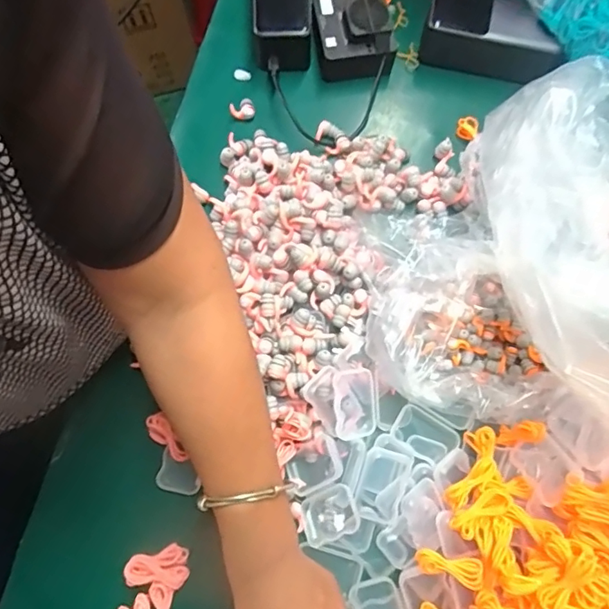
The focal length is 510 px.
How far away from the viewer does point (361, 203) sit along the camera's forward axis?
1.556ft

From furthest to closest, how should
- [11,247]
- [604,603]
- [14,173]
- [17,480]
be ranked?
[17,480]
[604,603]
[11,247]
[14,173]

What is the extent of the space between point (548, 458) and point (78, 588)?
39.4cm

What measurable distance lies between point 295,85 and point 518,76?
221 millimetres

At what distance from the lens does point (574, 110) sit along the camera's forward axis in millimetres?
357

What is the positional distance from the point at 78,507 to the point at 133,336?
21.3 cm

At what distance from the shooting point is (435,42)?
491 millimetres

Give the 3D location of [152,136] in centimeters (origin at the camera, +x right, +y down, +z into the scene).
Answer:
(-7.5, -8.3, 25.4)

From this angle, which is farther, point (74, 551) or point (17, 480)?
point (17, 480)

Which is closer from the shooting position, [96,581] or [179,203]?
[179,203]

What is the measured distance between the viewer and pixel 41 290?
0.945 ft

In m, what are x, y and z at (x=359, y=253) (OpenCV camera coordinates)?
(0.047, -0.044, 0.430)

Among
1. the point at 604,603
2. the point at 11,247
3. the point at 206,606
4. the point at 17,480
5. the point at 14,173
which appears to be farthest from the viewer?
the point at 17,480

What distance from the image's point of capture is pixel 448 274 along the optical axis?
40.1 centimetres

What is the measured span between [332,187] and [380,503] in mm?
276

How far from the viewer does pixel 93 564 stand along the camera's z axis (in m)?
0.42

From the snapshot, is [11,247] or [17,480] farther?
[17,480]

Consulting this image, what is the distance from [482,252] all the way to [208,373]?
0.765ft

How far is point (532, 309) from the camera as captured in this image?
1.097 feet

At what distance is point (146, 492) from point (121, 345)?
0.13 meters

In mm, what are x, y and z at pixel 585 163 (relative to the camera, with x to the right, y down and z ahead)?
(201, -101, 359)

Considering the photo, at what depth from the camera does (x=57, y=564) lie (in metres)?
0.41

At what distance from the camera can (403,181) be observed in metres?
0.47
